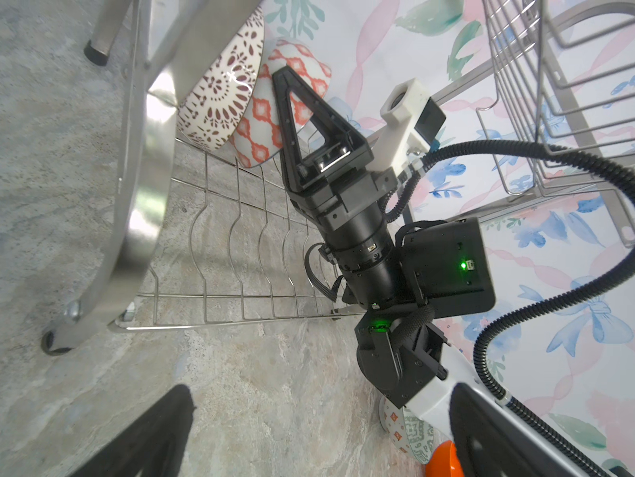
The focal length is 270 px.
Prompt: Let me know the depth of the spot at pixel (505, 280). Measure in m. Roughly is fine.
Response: 0.72 m

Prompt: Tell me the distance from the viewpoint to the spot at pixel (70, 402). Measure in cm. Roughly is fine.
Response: 17 cm

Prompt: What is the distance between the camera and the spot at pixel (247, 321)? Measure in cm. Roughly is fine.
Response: 28 cm

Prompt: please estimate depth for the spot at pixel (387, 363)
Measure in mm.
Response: 235 mm

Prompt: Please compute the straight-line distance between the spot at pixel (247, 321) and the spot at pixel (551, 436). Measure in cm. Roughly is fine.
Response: 29 cm

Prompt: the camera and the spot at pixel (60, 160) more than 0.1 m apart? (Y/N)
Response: Y

